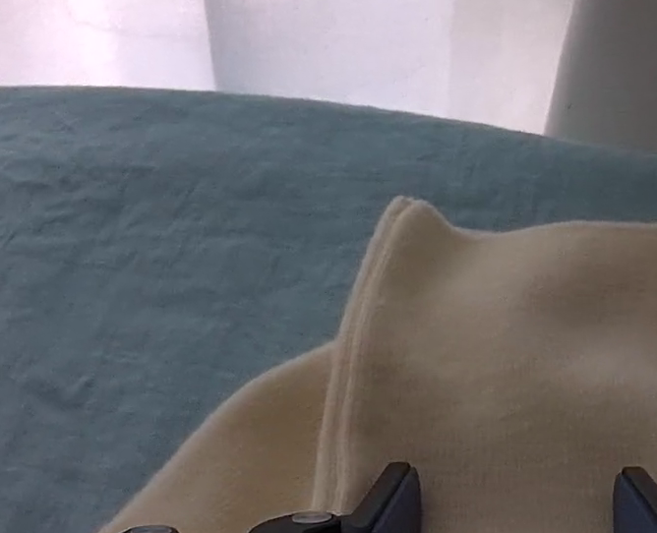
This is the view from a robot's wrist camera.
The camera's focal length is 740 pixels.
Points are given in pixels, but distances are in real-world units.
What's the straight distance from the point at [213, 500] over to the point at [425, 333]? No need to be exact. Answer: About 7cm
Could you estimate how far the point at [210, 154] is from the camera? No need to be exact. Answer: About 29cm
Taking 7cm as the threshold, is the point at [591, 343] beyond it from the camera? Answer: Yes
